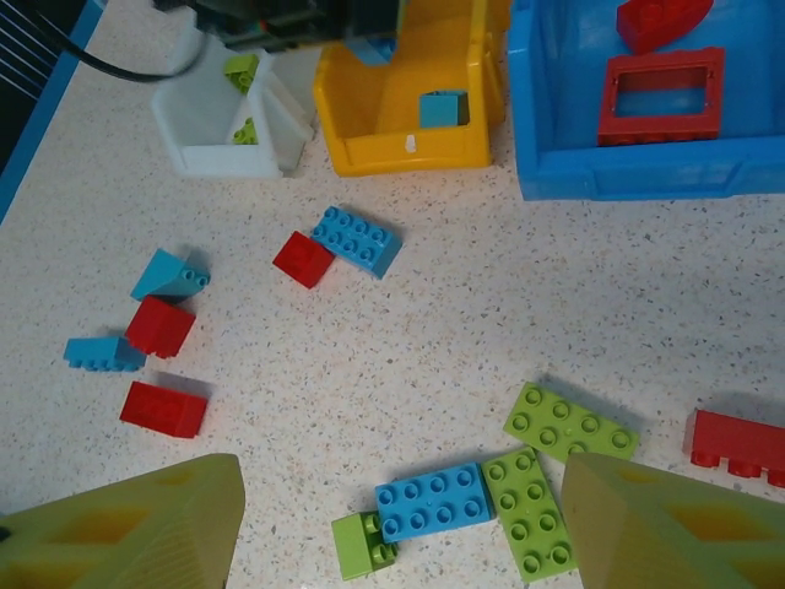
Input: If sunlight bounced off a mirror at the red cube at column 303, row 258 and landed on the red lego at column 169, row 411, which way in the frame would the reflected light travel, left or right?
Output: left
Input: If the arm swaps the places of the red lego at column 169, row 411 and the red cube at column 303, row 258, which way does the red cube at column 303, row 258 travel in the image, right or left?
Output: left
Input: With y pointing up, when moving the mouse from the red cube at column 303, row 258 to the red lego at column 169, row 411, is the vertical offset positive or negative?
Output: negative
